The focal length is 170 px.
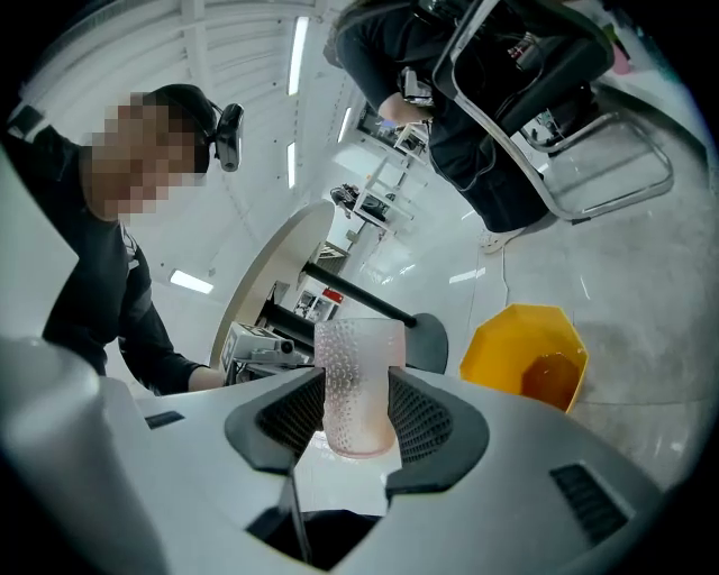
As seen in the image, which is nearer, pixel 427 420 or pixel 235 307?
pixel 427 420

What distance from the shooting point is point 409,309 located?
1.15 m

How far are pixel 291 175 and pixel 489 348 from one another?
439.3cm

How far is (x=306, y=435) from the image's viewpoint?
0.245ft

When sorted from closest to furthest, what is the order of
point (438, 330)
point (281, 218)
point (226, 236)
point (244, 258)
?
point (438, 330)
point (226, 236)
point (244, 258)
point (281, 218)

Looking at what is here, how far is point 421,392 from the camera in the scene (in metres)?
0.07

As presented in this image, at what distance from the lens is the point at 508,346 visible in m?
0.29

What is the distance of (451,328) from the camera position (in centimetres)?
70.4

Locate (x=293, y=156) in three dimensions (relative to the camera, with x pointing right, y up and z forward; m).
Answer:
(-1.294, 2.617, 2.927)

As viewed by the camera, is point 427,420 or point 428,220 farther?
point 428,220

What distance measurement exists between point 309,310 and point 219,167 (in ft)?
11.52

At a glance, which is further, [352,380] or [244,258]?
[244,258]

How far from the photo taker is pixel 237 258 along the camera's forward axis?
12.184ft

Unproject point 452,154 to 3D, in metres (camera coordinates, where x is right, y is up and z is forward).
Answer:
(0.339, 0.455, 0.469)

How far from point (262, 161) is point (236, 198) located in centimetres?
93.1

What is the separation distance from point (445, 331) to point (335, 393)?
2.522ft

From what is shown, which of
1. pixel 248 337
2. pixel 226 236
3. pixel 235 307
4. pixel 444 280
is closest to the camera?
pixel 248 337

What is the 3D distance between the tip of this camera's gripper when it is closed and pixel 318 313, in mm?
4444

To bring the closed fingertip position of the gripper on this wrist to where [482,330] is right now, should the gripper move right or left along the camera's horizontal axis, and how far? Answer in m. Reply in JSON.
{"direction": "right", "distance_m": 0.260}

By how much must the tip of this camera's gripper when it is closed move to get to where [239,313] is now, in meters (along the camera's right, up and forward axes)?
(-0.221, -0.008, 0.186)

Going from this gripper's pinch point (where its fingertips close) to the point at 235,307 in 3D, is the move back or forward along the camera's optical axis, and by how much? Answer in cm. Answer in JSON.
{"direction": "forward", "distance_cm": 17.4}

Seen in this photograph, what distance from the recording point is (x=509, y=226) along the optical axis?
1.659 ft

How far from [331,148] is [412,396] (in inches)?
250.05

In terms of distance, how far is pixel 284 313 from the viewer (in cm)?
50.6

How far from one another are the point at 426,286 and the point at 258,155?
363.7cm

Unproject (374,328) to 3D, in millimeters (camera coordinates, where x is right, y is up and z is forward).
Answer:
(12, -30, 107)

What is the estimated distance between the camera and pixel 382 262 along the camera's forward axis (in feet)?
8.13
